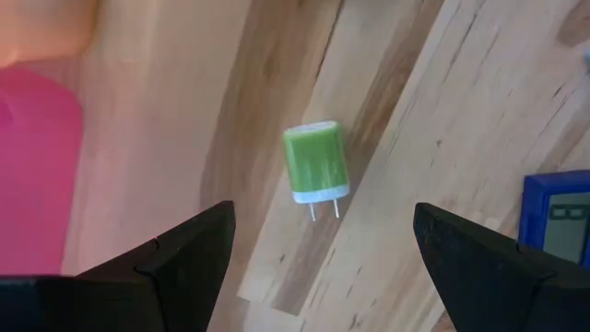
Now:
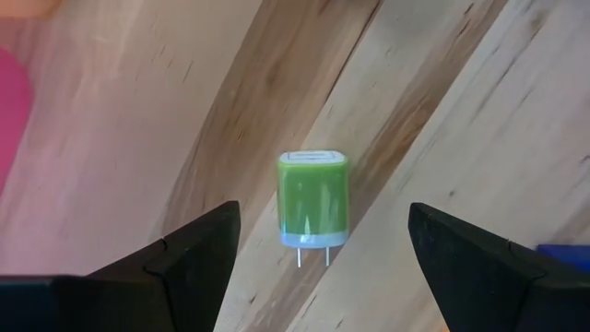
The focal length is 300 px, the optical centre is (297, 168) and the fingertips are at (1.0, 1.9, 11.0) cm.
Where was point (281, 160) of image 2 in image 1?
[285, 134]
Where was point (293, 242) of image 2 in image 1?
[305, 198]
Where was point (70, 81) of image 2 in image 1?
[108, 100]
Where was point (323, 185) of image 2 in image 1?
[321, 149]
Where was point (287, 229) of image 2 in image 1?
[298, 189]
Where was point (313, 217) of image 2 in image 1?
[317, 175]
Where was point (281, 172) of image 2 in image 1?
[286, 144]
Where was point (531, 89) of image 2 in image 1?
[496, 38]
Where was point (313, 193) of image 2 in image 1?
[314, 156]
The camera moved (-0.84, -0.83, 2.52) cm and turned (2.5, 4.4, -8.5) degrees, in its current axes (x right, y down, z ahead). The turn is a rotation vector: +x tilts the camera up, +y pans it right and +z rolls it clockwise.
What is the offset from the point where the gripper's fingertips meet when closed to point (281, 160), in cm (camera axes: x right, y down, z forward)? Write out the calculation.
In image 1: (285, 134)
Lens distortion: small
Corrected for the turn = (285, 134) rotated by (-2.5, -4.4, 8.5) degrees = (266, 144)
Disparity in y = 144 - 160 = -16 px
Pixels from centre = 144 - 168 = -24 px
Depth = (focal length × move down - pixels from centre × move ahead) / disparity = (300 × (-0.83) - (-24) × 2.52) / (-16) = (-249 - (-60.48)) / (-16) = -188.52 / (-16) = 11.8 cm
Right of the camera = (x - centre x) × depth / focal length = (281 - 297) × 11.8 / 300 = -0.6 cm
Down from the camera = (y - centre y) × depth / focal length = (160 - 168) × 11.8 / 300 = -0.3 cm
Offset = (right, down, depth) - fingertips = (-0.6, -0.3, 11.8) - (1.0, 1.9, 11.0) = (-1.6, -2.2, 0.8) cm
Is that point where the fingertips would close? no
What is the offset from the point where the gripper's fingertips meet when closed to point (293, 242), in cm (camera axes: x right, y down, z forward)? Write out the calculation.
In image 1: (305, 198)
Lens distortion: small
Corrected for the turn = (305, 198) rotated by (-2.5, -4.4, 8.5) degrees = (276, 210)
Disparity in y = 210 - 242 = -32 px
Pixels from centre = 210 - 168 = 42 px
Depth = (focal length × move down - pixels from centre × move ahead) / disparity = (300 × (-0.83) - 42 × 2.52) / (-32) = (-249 - 105.84) / (-32) = -354.84 / (-32) = 11.1 cm
Right of the camera = (x - centre x) × depth / focal length = (293 - 297) × 11.1 / 300 = -0.1 cm
Down from the camera = (y - centre y) × depth / focal length = (242 - 168) × 11.1 / 300 = 2.7 cm
Offset = (right, down, depth) - fingertips = (-0.1, 2.7, 11.1) - (1.0, 1.9, 11.0) = (-1.1, 0.8, 0.1) cm
Is that point where the fingertips would close? yes
